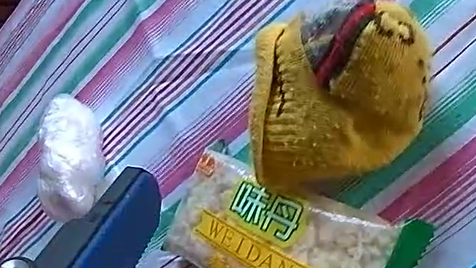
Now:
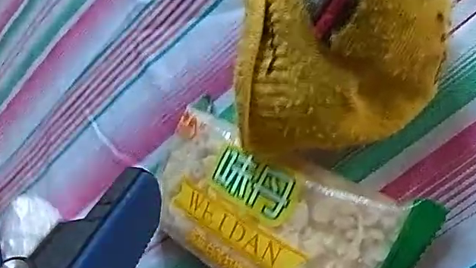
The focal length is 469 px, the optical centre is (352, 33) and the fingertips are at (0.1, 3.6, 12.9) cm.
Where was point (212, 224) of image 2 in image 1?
[230, 248]
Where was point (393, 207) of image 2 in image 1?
[387, 227]
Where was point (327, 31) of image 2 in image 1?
[326, 78]
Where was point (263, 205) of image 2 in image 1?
[275, 229]
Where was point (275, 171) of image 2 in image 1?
[285, 200]
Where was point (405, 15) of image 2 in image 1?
[390, 62]
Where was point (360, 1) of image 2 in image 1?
[353, 52]
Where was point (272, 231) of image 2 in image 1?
[284, 251]
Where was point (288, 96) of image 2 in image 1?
[295, 133]
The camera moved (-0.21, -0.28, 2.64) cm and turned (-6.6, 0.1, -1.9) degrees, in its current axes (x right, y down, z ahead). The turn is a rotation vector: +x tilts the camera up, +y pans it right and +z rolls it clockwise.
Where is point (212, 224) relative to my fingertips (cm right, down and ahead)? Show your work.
In image 1: (230, 248)
Lens distortion: too large to triangulate
Depth ≈ 14.6 cm
Right of the camera ≈ -4.8 cm
Down from the camera ≈ 6.5 cm
From the fingertips = (right, down, depth) - fingertips = (-4.8, 6.5, 14.6) - (0.1, 3.6, 12.9) = (-4.9, 2.9, 1.7) cm
Would the fingertips close on that exact spot? no
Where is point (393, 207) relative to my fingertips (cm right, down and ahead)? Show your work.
In image 1: (387, 227)
Lens distortion: too large to triangulate
Depth ≈ 13.5 cm
Right of the camera ≈ 1.3 cm
Down from the camera ≈ 5.3 cm
From the fingertips = (right, down, depth) - fingertips = (1.3, 5.3, 13.5) - (0.1, 3.6, 12.9) = (1.2, 1.7, 0.6) cm
Would the fingertips close on that exact spot? maybe
